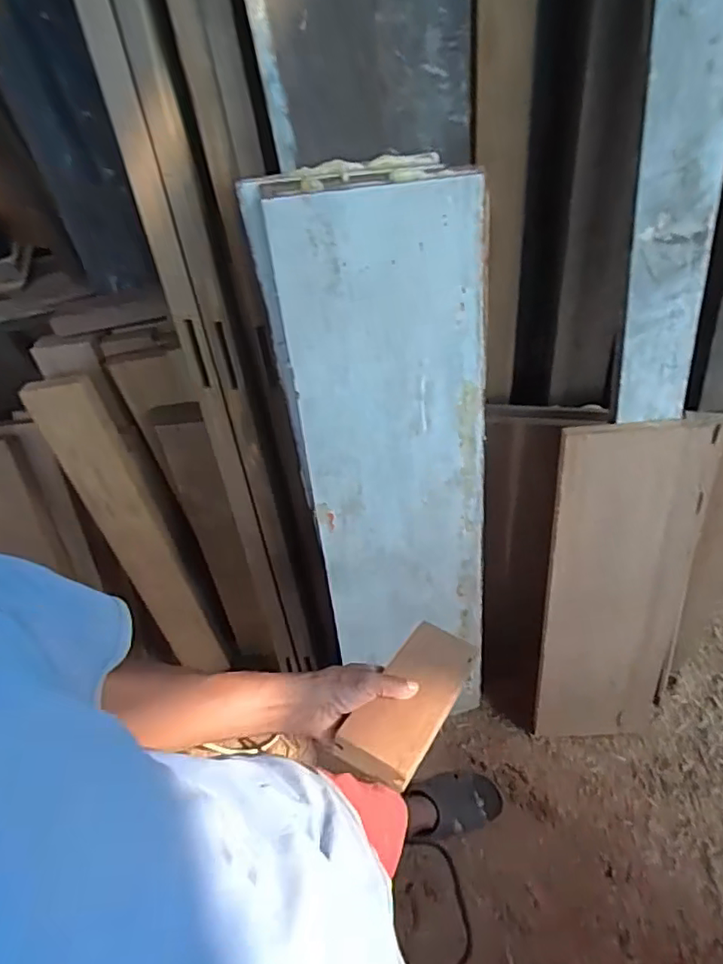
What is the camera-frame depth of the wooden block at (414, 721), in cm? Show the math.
Edge pixels: (448, 632), (362, 776)
Actual size parallel to the image plane ≈ 19.2 cm
Apparent size = sqrt((448 - 362)^2 + (776 - 632)^2) = 168 px
Focal length ≈ 570 px
Depth = focal length * actual size / apparent size = 570 * 19.2 / 168 = 65.1 cm
